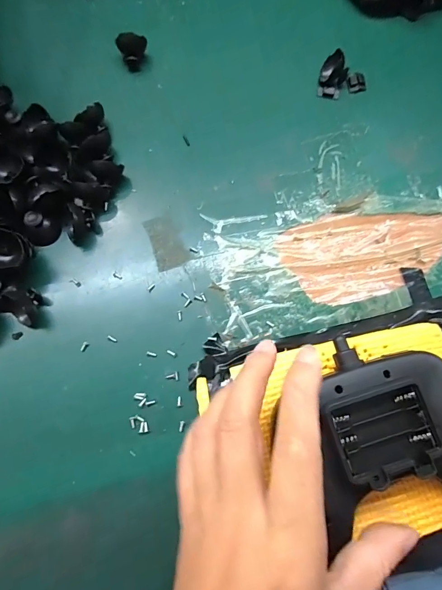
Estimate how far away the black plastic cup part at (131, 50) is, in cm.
31.9
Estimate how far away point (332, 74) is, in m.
0.306
